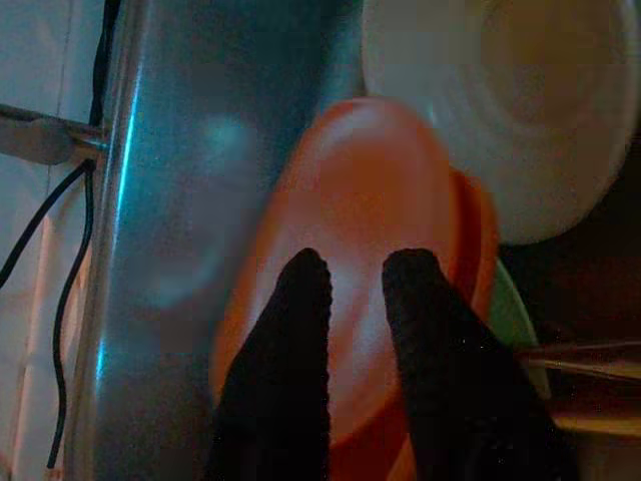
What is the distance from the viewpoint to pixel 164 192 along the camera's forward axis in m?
0.29

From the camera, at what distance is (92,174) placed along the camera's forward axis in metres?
0.32

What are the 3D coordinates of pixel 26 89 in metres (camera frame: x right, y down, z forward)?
(-0.237, -0.121, 0.321)

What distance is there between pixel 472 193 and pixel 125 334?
26.5 cm

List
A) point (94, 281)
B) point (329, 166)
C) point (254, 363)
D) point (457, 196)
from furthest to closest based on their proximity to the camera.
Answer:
point (94, 281) → point (329, 166) → point (457, 196) → point (254, 363)

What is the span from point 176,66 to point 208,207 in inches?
4.01

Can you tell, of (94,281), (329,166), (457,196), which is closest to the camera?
(457,196)

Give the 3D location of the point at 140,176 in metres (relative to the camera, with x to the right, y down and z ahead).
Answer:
(-0.129, -0.045, 0.286)

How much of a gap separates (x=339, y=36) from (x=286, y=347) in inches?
12.05

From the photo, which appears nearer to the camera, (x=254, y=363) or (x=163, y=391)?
(x=254, y=363)

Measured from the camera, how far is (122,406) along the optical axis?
0.29m

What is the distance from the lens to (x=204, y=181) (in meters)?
0.31

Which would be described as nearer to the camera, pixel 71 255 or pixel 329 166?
pixel 329 166

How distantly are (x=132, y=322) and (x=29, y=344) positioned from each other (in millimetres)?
128

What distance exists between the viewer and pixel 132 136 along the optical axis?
0.915ft

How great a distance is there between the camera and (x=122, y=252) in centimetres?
28.9

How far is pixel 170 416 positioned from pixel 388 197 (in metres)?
0.23

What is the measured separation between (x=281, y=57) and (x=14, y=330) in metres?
0.32

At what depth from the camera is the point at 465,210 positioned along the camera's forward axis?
0.14m

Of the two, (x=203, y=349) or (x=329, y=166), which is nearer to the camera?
(x=329, y=166)

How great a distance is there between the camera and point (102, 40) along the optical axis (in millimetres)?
336

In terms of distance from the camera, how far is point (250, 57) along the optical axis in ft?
0.98

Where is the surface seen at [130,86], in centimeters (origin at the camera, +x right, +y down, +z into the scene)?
(-13.0, -10.4, 27.1)
